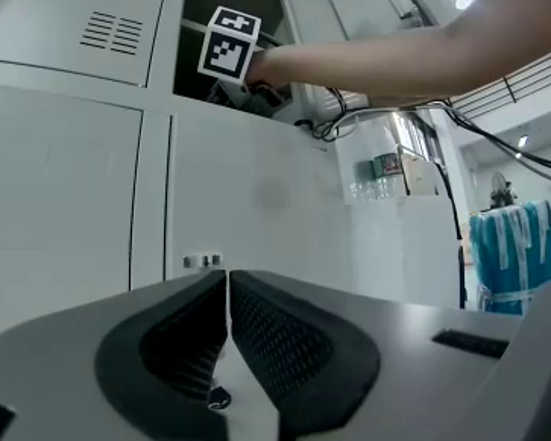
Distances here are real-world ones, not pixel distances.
### what is distance between the spot at <242, 173> and the spot at <216, 188>
4.0 centimetres

### Where along the depth axis is the spot at <255, 128>, counting from the camera?
28.1 centimetres

### Which is farther away in this picture, the spot at <55, 193> or the spot at <242, 173>?
the spot at <242, 173>

### In terms of depth, which comes first from the camera: the spot at <345, 28> or the spot at <216, 188>?
the spot at <216, 188>

